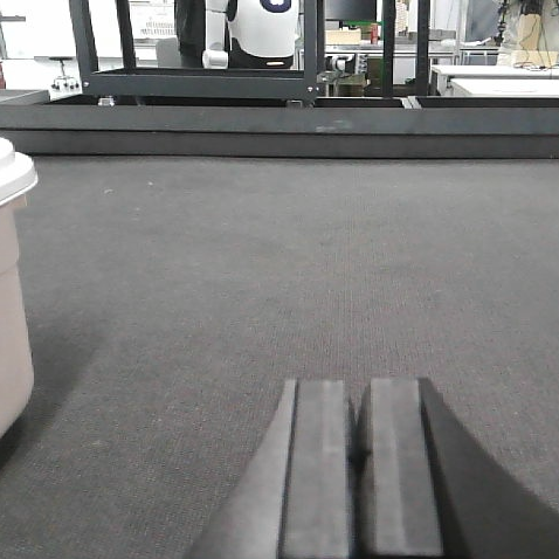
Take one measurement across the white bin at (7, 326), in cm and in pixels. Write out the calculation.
True size: about 15.4 cm
Edge pixels: (7, 140), (7, 428)
Size in pixels = 428 - 140 = 288 px
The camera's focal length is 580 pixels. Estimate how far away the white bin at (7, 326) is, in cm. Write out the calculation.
Distance = focal length * true size / size in pixels = 580 * 15.4 / 288 = 31.0 cm
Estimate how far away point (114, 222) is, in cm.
66.0
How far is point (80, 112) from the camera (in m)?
0.962
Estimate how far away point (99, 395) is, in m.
0.354
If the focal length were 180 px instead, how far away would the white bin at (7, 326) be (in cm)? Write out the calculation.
Distance = focal length * true size / size in pixels = 180 * 15.4 / 288 = 9.6 cm
